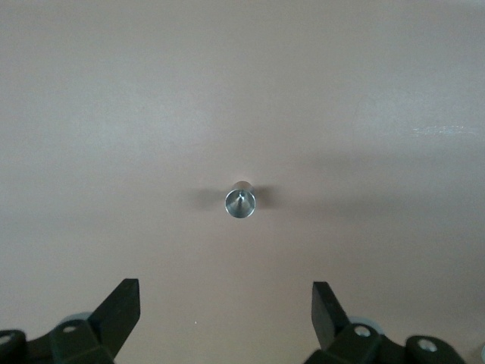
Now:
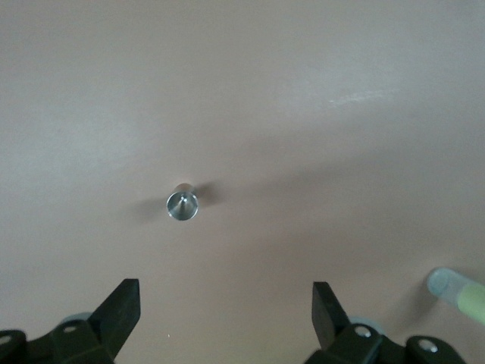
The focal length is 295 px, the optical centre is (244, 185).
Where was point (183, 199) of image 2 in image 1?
[240, 197]
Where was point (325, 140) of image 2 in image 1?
[398, 169]
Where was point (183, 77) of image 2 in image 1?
[267, 78]
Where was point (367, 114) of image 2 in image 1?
[453, 150]
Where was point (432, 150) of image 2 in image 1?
out of view
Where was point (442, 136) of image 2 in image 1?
out of view
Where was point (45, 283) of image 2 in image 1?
[101, 244]
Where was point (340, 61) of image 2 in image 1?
[435, 88]
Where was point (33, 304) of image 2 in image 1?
[87, 259]
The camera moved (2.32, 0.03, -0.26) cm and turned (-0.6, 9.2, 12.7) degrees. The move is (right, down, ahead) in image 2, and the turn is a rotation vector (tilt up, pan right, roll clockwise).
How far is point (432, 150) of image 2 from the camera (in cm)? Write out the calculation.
In image 1: out of view, so can't triangulate
Depth ~ 65.6 cm
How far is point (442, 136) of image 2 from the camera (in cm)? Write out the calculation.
In image 1: out of view, so can't triangulate
Depth ~ 65.5 cm
